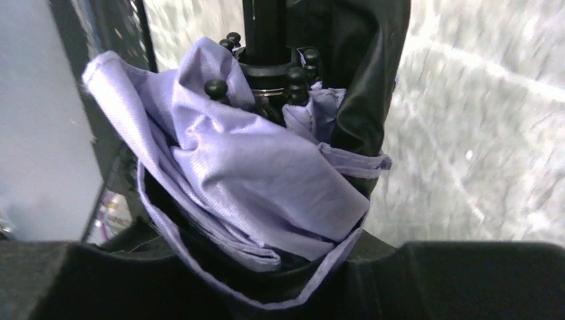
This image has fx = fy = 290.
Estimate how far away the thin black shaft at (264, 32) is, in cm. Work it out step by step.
Real size ≈ 1.1 cm
Endpoints: (245, 33), (286, 31)
Apparent size = √((286 - 245)² + (33 - 31)²) = 41 px
Depth = focal length × real size / apparent size = 290 × 1.1 / 41 = 7.8 cm
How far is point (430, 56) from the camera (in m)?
0.17
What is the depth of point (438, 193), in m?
0.20
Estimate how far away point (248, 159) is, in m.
0.06
